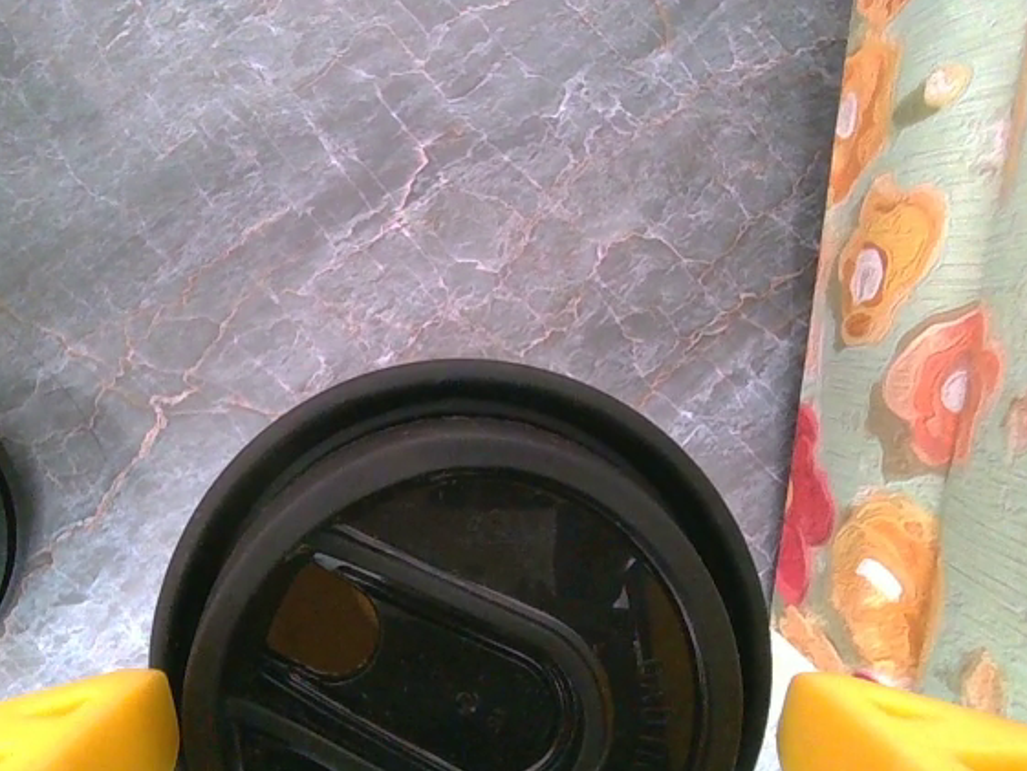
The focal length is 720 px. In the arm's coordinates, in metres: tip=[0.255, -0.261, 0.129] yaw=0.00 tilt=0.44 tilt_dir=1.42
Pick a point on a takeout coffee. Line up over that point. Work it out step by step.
Takeout coffee: pixel (458, 623)
Where the gripper would land: (473, 689)
Offset right in the picture ≈ -0.002 m
Offset up in the picture ≈ 0.010 m
Picture right, in the arm's axes = (cos(yaw), sin(yaw)) = (cos(0.00), sin(0.00)) = (1.000, 0.000)
Picture up, in the arm's axes = (-sin(yaw), cos(yaw)) = (0.000, 1.000)
Move = offset right × picture right + offset up × picture up = -0.002 × (1.000, 0.000) + 0.010 × (0.000, 1.000) = (-0.002, 0.010) m
Target = tip + move = (0.255, -0.261) + (-0.002, 0.010) = (0.253, -0.251) m
Length of the move = √((-0.002)² + 0.010²) = 0.010 m
Lined up before moving (within 0.02 m)? 0.010 < 0.02, so yes
